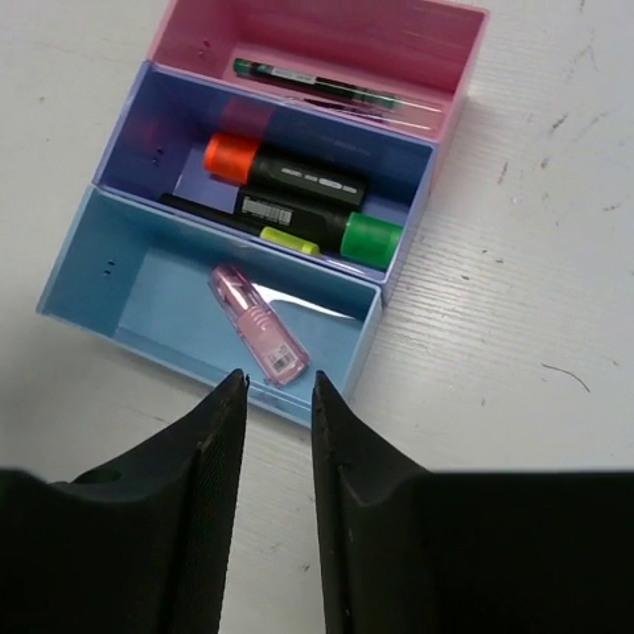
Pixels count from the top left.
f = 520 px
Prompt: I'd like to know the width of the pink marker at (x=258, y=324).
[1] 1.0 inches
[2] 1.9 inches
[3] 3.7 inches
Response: [1]

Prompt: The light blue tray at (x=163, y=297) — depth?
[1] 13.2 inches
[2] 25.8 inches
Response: [1]

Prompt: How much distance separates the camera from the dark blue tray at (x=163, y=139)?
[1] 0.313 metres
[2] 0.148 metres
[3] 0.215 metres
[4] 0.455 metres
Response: [1]

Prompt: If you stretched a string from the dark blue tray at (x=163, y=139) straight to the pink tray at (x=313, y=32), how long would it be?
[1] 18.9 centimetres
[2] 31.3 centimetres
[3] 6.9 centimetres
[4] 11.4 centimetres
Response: [4]

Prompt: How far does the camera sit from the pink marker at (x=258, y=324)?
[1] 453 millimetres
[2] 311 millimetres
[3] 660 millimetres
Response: [2]

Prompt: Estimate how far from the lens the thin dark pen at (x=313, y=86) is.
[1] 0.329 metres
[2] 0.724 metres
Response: [1]

